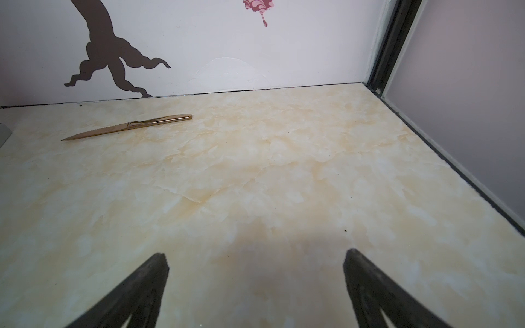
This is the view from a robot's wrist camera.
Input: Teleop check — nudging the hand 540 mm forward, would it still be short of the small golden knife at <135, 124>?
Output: Nope
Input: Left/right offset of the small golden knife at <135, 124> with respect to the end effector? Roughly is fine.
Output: 213 mm left
